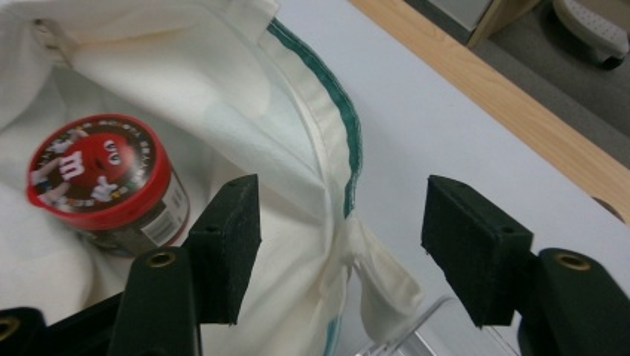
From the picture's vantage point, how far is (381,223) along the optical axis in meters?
0.250

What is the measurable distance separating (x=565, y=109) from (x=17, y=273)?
5.095ft

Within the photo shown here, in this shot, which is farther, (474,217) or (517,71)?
(517,71)

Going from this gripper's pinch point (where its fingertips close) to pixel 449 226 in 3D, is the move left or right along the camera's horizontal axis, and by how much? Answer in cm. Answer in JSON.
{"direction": "right", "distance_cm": 2.8}

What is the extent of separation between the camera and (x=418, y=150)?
28.9cm

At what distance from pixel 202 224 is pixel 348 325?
0.169 metres

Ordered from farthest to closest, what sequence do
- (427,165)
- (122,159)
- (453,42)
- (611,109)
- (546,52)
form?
(546,52) → (611,109) → (453,42) → (427,165) → (122,159)

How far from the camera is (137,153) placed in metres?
0.170

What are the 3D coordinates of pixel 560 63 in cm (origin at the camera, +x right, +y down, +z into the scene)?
(103.7, -48.7, 134.0)

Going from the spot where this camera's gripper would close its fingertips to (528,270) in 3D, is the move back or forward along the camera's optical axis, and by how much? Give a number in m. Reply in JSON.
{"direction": "back", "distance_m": 0.042}

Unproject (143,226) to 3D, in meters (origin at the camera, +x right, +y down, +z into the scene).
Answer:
(-0.096, 0.027, 0.181)

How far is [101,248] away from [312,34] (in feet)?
0.919

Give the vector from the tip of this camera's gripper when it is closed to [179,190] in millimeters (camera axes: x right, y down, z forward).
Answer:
(-95, -1, 94)

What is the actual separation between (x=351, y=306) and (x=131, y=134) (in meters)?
0.172

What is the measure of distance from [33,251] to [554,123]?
1.524 ft

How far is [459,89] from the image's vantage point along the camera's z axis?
36.1 centimetres

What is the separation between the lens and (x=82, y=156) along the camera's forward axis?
16.4 cm

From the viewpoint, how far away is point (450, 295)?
229 millimetres

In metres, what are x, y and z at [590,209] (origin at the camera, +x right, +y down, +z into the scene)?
(0.242, 0.027, 0.280)

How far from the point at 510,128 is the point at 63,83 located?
0.416m

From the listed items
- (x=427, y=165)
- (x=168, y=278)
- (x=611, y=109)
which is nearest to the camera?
(x=168, y=278)

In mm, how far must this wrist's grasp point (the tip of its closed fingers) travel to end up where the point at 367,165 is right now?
167

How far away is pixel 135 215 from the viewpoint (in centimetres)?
16.8

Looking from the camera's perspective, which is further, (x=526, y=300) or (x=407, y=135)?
(x=407, y=135)

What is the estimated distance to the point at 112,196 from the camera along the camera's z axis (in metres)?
0.158

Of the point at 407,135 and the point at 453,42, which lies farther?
the point at 453,42

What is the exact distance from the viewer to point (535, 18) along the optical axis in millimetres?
1475
